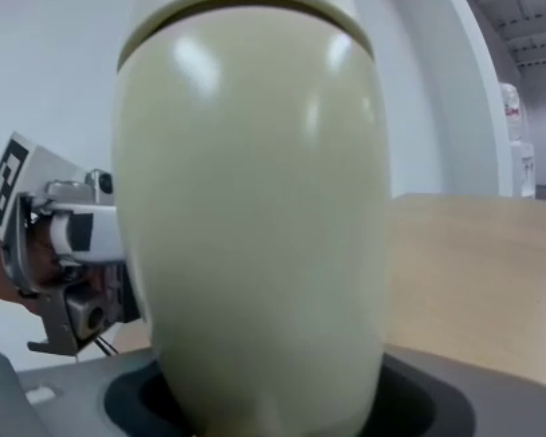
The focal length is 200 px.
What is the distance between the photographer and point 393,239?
384 millimetres

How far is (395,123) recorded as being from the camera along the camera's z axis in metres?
0.677

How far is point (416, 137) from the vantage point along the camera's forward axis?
0.725 meters

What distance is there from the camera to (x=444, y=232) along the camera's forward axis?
336 millimetres

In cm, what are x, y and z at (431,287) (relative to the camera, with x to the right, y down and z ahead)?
(20.9, 8.6, 21.5)

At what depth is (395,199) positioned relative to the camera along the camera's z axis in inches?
26.17

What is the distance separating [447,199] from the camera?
1.673 ft

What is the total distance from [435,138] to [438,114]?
0.134m

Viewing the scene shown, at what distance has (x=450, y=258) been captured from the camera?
0.256 m

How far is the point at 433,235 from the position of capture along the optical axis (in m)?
0.342

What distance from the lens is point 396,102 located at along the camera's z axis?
67.3 cm

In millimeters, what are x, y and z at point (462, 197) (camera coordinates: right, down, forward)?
(564, -79, 477)

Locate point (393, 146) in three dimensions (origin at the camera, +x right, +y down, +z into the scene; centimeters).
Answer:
(44.6, -27.8, 68.2)
